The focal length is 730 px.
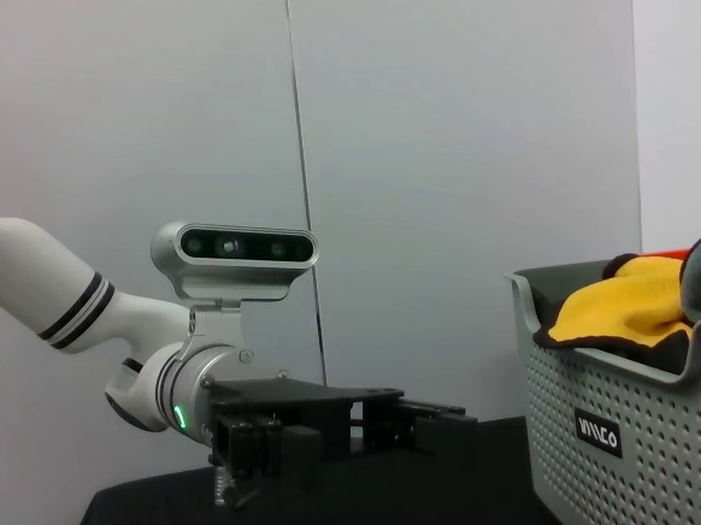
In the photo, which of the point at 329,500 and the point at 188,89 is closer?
the point at 329,500

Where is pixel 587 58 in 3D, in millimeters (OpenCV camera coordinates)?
(270, -233, 841)

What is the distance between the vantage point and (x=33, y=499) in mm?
771

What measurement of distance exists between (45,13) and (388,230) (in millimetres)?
420

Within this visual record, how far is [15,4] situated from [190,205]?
261 millimetres

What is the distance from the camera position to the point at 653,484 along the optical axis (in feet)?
1.42

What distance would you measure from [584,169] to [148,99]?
0.49m

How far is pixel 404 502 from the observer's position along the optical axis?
65.0cm

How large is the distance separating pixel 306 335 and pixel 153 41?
35.4 centimetres

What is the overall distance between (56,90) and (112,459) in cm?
39.0

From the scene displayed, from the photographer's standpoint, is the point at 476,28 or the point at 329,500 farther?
the point at 476,28

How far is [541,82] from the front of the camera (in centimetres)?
83.6

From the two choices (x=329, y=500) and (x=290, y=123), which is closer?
(x=329, y=500)

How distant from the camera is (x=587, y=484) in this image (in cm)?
51.0

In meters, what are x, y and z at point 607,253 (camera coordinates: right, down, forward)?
(0.303, -0.011, 0.867)

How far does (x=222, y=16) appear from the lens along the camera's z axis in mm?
774

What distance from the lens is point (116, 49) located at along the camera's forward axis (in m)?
0.76

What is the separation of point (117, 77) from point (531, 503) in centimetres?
57.7

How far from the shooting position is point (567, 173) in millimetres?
851

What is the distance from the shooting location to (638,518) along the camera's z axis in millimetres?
445

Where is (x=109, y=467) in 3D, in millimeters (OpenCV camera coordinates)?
(-257, 219, 781)
